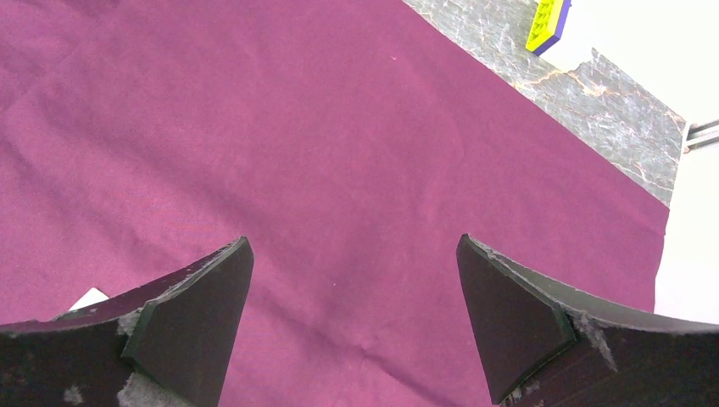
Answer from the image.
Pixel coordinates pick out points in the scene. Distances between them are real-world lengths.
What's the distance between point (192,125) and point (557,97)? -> 37 cm
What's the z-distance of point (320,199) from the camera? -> 30 cm
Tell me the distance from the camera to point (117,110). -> 27 cm
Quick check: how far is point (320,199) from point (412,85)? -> 15 cm
